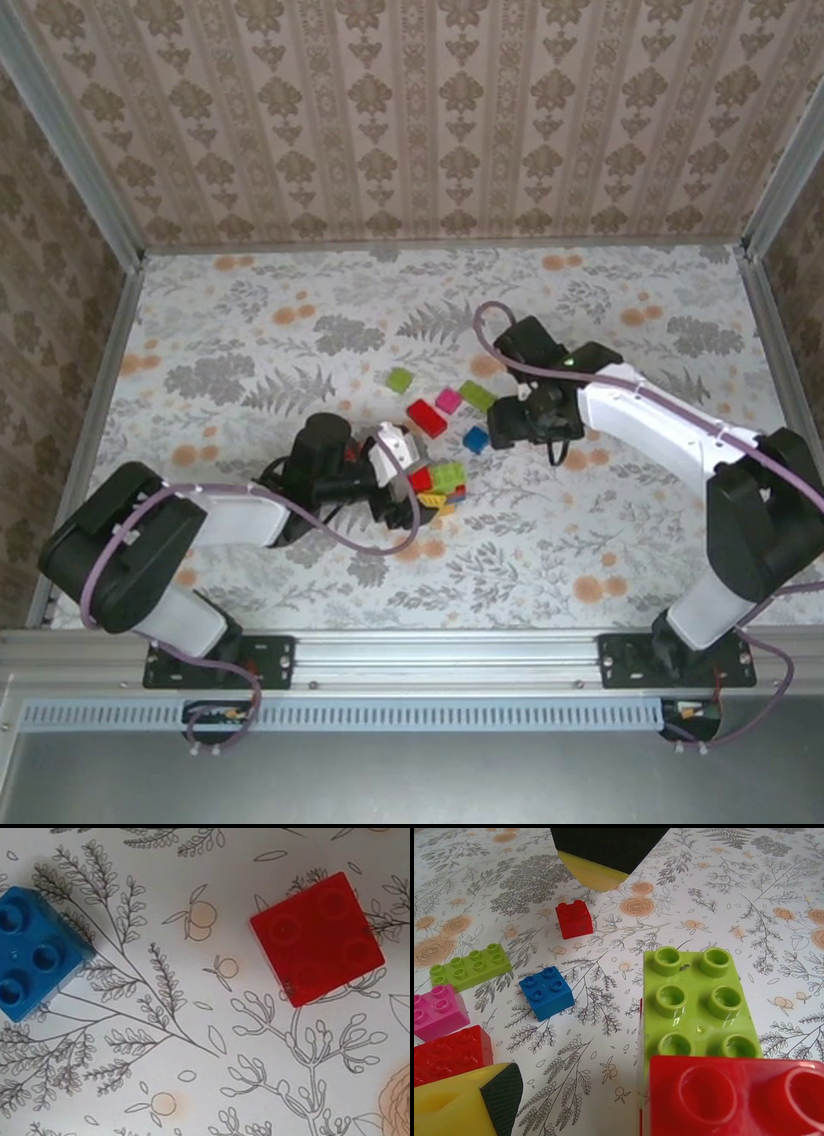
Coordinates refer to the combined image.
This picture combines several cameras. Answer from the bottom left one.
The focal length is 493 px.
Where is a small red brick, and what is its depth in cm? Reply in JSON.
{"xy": [317, 939], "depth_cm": 14.6}
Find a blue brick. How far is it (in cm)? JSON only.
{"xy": [19, 953], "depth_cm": 15.5}
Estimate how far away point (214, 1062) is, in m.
0.177
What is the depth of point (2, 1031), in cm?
17.9
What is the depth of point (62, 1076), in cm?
18.0
